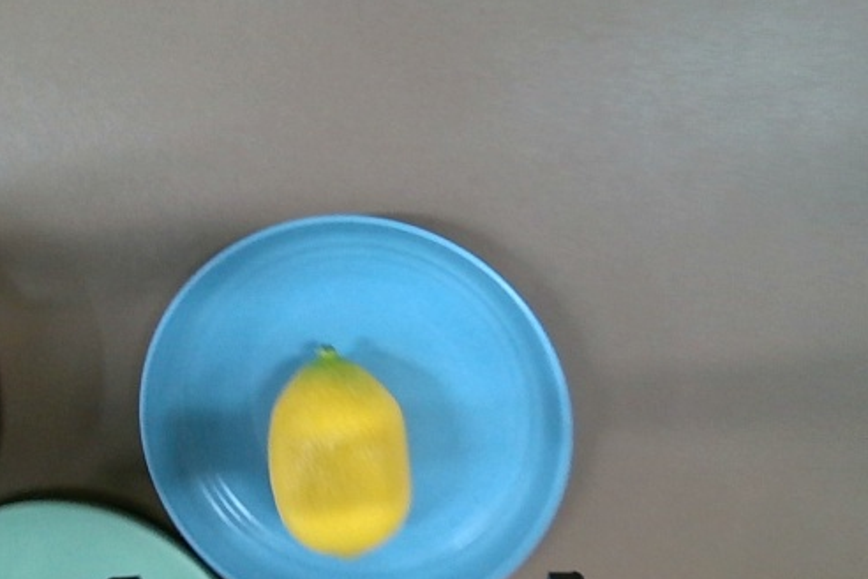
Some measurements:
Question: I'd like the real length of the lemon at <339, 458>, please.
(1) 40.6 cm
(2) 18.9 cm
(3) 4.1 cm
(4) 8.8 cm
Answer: 4

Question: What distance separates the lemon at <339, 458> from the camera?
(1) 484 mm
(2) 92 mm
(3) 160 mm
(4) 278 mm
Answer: 4

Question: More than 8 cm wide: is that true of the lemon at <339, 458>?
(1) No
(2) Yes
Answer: 1

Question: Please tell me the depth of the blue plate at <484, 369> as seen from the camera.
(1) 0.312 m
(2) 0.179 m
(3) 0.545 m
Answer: 1

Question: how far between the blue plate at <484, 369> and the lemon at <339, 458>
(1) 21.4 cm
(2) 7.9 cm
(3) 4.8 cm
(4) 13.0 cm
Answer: 2

